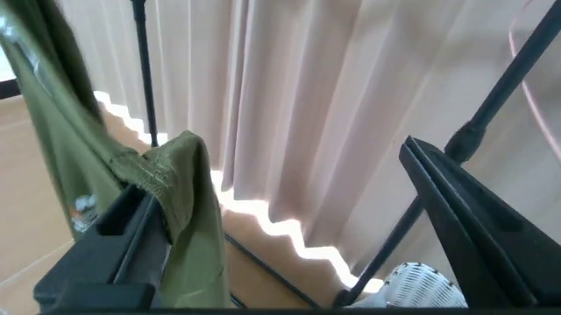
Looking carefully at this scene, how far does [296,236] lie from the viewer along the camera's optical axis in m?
1.065

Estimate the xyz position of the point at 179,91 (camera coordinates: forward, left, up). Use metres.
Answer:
(1.041, 0.359, 0.245)

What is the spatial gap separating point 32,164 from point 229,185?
31.01 inches

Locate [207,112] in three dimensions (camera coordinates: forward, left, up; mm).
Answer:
(982, 241, 158)

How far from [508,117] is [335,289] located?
0.701 meters

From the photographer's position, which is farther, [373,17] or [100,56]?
[100,56]

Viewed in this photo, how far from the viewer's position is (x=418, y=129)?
67.4cm

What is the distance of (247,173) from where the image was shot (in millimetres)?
1060

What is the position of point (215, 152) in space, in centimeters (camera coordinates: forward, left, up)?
(112.0, 24.3, 2.2)

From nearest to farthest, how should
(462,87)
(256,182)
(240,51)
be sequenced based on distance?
(462,87) → (240,51) → (256,182)

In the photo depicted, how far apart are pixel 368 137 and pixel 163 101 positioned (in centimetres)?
77.1

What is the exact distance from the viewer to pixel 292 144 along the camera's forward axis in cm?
86.6

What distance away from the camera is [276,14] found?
2.225 ft

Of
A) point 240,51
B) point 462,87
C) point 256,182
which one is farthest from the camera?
point 256,182

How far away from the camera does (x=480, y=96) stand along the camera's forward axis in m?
0.576

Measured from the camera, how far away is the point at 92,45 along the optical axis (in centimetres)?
110.6

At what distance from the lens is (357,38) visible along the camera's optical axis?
63.6 centimetres

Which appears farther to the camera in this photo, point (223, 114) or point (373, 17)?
point (223, 114)

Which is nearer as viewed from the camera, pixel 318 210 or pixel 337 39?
pixel 337 39

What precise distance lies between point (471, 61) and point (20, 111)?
69.74 inches

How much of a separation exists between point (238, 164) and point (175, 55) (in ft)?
1.409

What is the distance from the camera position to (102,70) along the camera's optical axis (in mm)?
1171

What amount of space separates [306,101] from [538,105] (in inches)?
19.08
